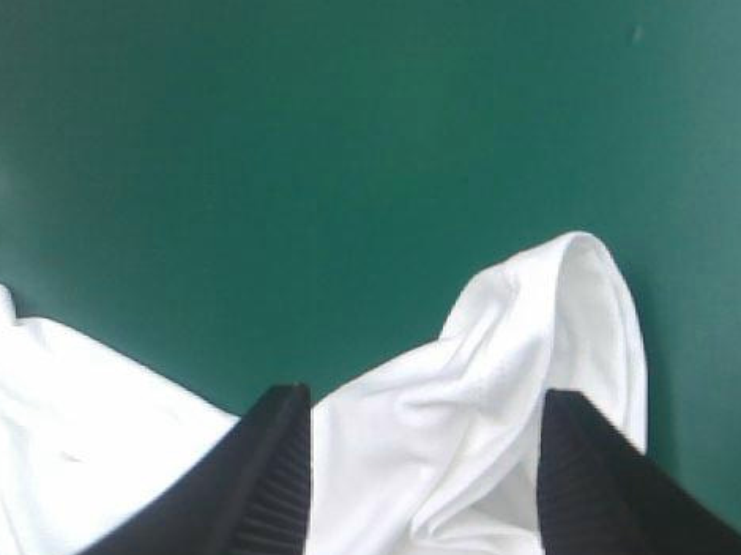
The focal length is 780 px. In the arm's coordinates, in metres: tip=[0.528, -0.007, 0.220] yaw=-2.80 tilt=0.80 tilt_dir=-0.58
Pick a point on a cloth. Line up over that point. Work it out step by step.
Cloth: at (48, 435)
Going straight down, the gripper lands at: (665, 444)
Offset right in the picture ~ -0.312 m
Offset up in the picture ~ -0.002 m
Picture right, in the arm's axes = (cos(yaw), sin(yaw)) = (cos(-2.80), sin(-2.80)) = (-0.942, -0.335)
Picture up, in the arm's axes = (-sin(yaw), cos(yaw)) = (0.335, -0.942)
Move = offset right * picture right + offset up * picture up = -0.312 * (-0.942, -0.335) + (-0.002) * (0.335, -0.942) = (0.293, 0.106) m
New position = tip + move = (0.528, -0.007) + (0.293, 0.106) = (0.821, 0.099) m
Distance to move = sqrt(0.293**2 + 0.106**2) = 0.312 m
Lined up already (within 0.02 m)? 0.312 >= 0.02, so no
